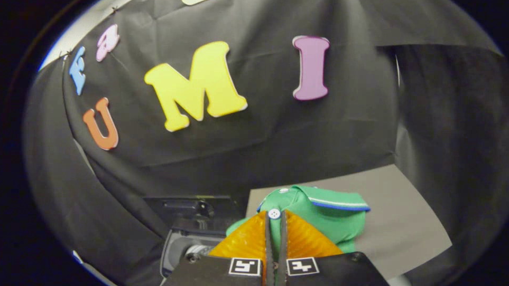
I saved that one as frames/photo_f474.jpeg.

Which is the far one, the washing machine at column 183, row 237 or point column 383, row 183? I think the washing machine at column 183, row 237.
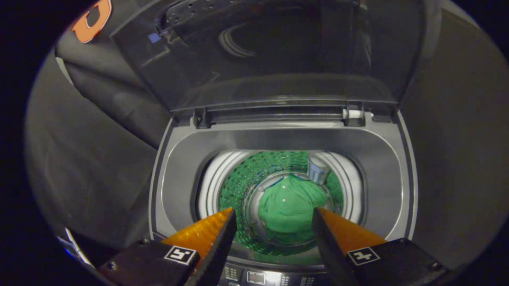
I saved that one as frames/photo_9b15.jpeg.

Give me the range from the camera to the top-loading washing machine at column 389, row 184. 138 mm.
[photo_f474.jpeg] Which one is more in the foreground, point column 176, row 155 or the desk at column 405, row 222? The desk at column 405, row 222 is closest.
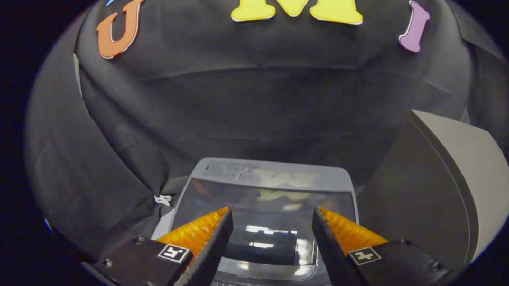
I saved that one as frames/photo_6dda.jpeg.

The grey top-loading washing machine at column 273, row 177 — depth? That's 304 mm.
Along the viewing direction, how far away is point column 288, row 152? Approximately 700 mm.
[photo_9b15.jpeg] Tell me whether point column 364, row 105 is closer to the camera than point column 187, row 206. Yep
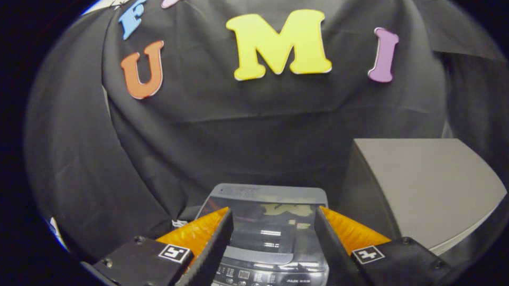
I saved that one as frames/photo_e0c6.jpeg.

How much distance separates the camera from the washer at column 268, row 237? The washer at column 268, row 237 sits about 375 mm away.
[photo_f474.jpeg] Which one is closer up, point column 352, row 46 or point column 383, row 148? It looks like point column 352, row 46 is nearer.
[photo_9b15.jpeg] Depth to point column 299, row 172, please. Looks like 215 mm.
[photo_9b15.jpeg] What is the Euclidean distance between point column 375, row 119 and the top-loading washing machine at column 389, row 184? 92 mm or so.
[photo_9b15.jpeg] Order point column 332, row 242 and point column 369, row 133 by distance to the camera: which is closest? That's point column 332, row 242.
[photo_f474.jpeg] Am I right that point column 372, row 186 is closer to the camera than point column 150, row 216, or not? Yep
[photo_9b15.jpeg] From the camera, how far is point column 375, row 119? The depth is 166 mm.
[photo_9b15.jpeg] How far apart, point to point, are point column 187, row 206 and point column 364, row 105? Roughly 277 mm in a straight line.
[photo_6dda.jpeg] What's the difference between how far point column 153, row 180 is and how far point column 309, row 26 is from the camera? 518 mm.
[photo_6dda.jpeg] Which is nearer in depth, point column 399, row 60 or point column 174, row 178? Point column 399, row 60 is nearer the lens.
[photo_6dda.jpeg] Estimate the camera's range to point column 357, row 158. About 695 mm.
